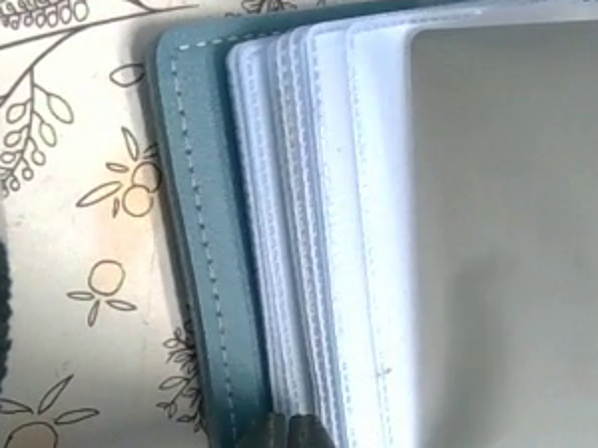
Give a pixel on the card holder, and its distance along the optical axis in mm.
(x=202, y=225), 136 mm
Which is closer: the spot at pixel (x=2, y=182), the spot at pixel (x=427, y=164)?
The spot at pixel (x=2, y=182)
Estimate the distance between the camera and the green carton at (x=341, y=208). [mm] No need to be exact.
The camera can't see the green carton from here.
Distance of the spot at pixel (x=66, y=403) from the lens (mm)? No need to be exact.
127 mm
